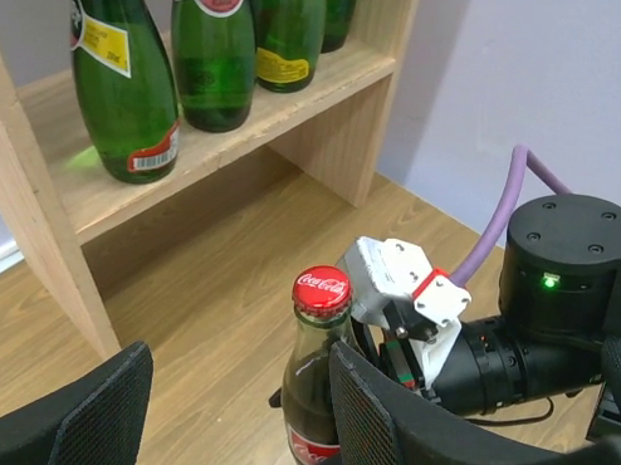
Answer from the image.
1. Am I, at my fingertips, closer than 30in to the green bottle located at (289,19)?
Yes.
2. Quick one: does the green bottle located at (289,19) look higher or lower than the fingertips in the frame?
Higher.
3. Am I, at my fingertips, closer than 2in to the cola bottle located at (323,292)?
No.
